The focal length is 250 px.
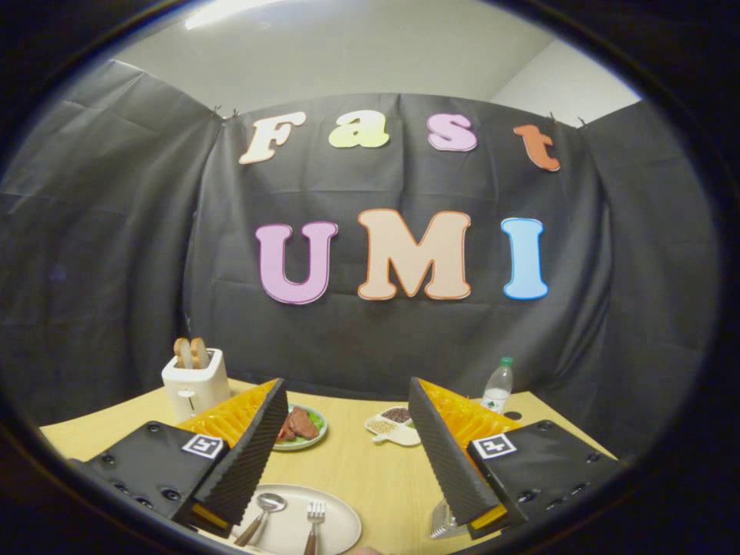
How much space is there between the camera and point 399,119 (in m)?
0.774

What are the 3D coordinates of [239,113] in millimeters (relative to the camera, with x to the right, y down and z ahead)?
(-628, -955, 868)

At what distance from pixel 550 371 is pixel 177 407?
3.638 ft

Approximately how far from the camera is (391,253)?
76.1 centimetres

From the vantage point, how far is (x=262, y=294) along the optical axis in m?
0.805

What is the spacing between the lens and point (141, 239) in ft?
2.122

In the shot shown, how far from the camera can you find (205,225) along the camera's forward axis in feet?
2.767

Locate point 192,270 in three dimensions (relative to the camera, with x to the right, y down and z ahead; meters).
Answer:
(-0.710, -0.038, 0.835)

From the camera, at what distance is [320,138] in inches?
31.80

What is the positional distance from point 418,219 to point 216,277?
76.1 centimetres

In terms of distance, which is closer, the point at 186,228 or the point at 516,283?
the point at 516,283

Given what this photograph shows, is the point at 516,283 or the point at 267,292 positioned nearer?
the point at 516,283

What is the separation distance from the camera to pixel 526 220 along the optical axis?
70.4cm

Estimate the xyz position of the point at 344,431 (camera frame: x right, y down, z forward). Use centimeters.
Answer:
(-5.3, 41.2, 48.6)

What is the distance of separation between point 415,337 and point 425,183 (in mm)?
560

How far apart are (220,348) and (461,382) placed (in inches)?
34.99

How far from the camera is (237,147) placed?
853 millimetres

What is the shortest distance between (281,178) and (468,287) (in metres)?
0.767

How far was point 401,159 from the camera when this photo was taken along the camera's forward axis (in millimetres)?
768

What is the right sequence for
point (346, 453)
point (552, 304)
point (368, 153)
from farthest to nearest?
1. point (368, 153)
2. point (552, 304)
3. point (346, 453)

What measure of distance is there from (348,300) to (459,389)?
19.64 inches

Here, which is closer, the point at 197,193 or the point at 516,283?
the point at 516,283

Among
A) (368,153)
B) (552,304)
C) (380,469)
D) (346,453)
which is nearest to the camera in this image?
(380,469)
